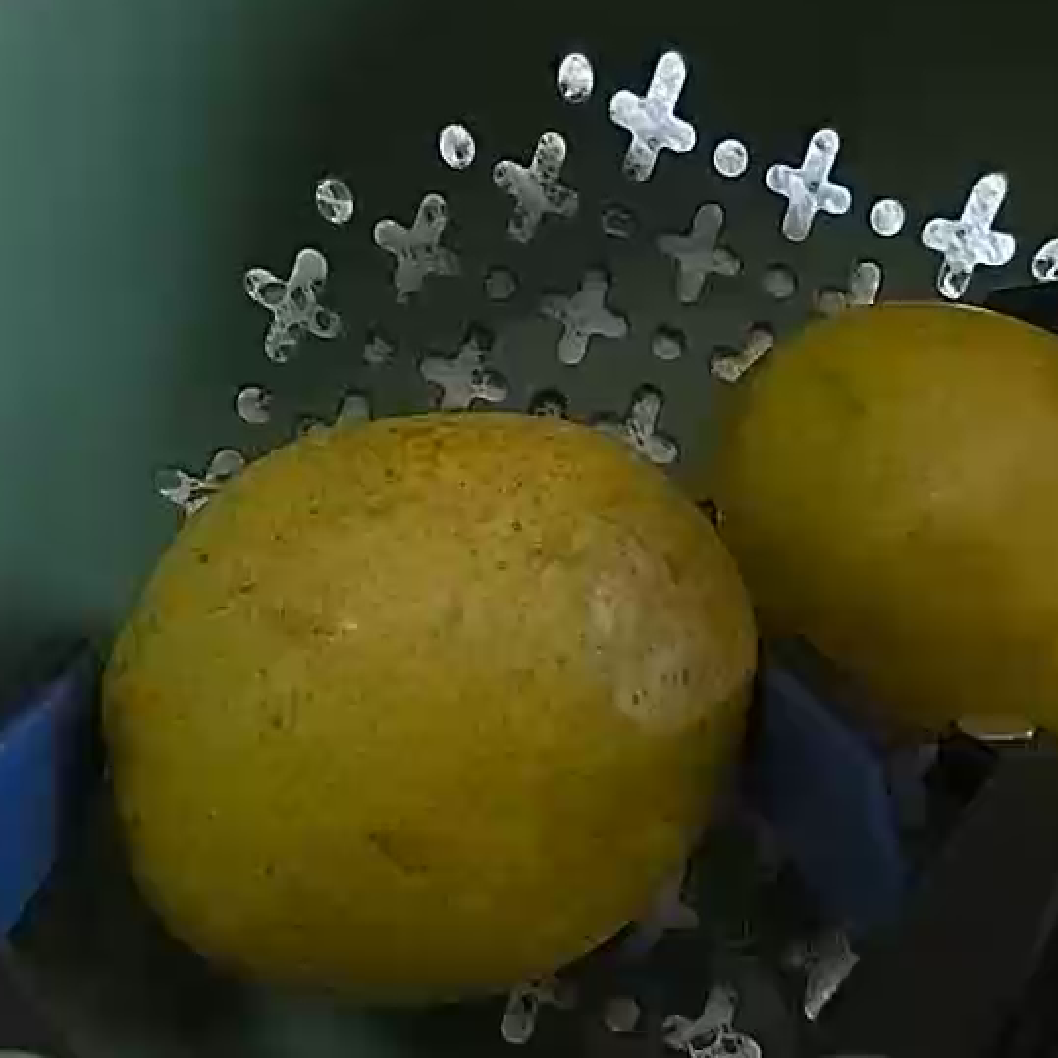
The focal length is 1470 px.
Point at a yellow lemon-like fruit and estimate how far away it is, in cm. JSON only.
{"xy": [423, 701], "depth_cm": 12.2}
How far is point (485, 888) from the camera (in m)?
0.121
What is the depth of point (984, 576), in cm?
14.7
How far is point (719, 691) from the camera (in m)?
0.132
